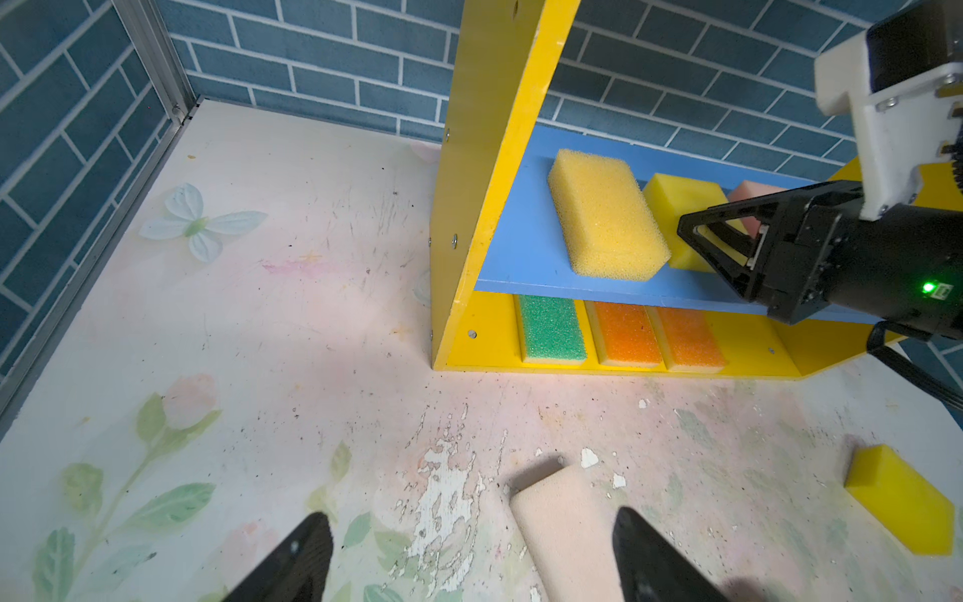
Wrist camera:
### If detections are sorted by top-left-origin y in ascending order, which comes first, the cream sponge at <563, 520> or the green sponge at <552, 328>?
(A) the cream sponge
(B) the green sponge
(B)

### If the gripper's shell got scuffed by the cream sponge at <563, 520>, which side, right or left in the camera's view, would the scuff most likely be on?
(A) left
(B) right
(B)

